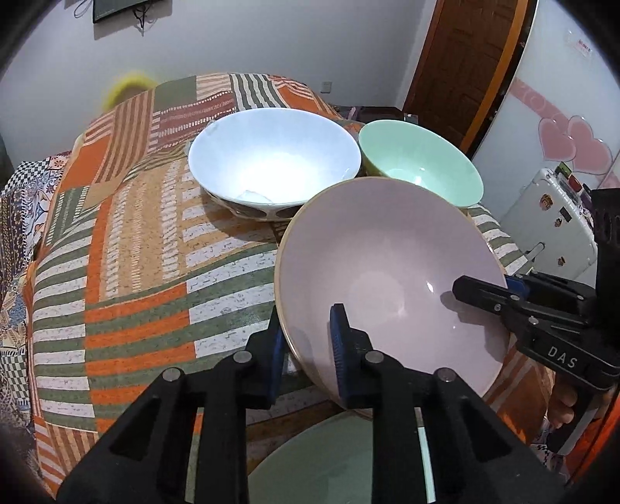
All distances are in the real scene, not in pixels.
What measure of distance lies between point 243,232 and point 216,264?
0.03 m

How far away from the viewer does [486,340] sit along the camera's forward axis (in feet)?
0.39

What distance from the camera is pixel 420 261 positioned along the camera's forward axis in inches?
6.84

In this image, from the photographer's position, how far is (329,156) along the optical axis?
0.21m

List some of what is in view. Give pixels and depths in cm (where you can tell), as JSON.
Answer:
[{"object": "striped patchwork cloth", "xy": [136, 252], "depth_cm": 17.4}, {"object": "pink bowl", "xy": [391, 279], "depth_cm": 17.4}, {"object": "white fridge", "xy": [554, 221]}, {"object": "white bowl", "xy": [271, 159], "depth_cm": 22.9}, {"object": "green bowl", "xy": [419, 167], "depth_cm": 26.2}, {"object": "pale green plate", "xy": [333, 461]}]

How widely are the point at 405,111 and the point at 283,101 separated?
75.33 inches

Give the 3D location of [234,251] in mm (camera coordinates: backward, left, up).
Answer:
(-175, 58, -1)

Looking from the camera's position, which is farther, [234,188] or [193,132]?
[193,132]

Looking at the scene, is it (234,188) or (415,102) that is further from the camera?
(415,102)

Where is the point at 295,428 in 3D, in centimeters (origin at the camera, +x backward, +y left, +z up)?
(-11.3, 0.9, -10.7)

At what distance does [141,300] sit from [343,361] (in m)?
0.17

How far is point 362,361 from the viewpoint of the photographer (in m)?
0.08

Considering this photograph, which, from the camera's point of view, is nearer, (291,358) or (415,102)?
(291,358)

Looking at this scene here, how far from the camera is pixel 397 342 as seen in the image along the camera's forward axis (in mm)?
149

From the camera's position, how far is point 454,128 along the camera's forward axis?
4.742 feet

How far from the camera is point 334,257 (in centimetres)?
15.8

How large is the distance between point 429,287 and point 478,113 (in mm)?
1207

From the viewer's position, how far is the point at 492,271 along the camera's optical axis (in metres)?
0.14
